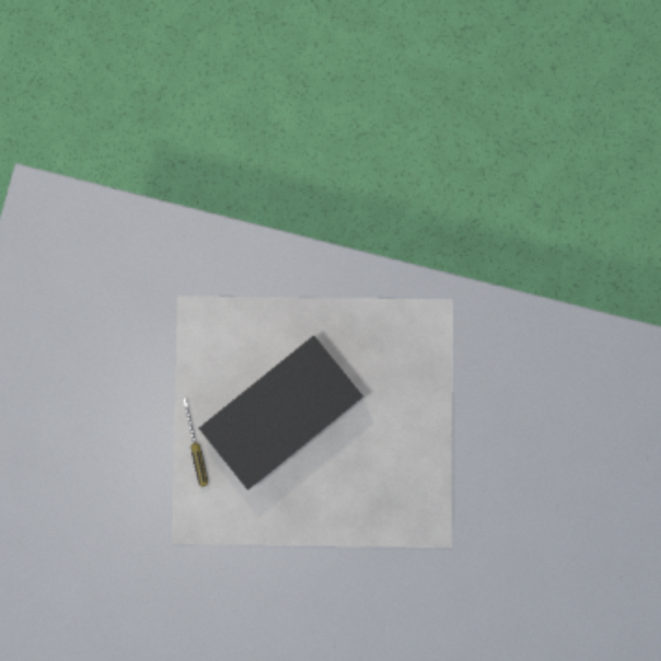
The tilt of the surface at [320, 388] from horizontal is 0 degrees.
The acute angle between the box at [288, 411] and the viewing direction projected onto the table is 53 degrees.
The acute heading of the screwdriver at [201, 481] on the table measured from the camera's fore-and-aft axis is 11 degrees.
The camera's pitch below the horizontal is 87 degrees.
